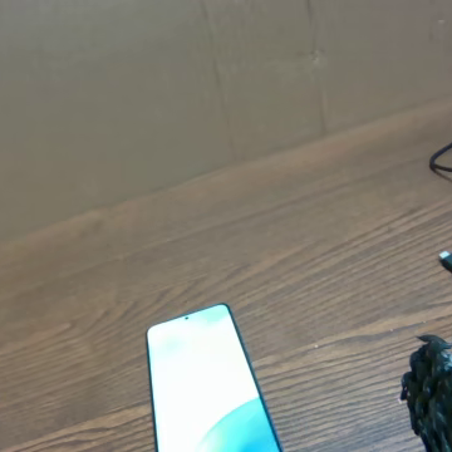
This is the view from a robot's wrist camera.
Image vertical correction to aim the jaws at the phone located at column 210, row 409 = Down
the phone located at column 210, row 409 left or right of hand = Right
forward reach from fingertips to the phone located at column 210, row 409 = 5 inches
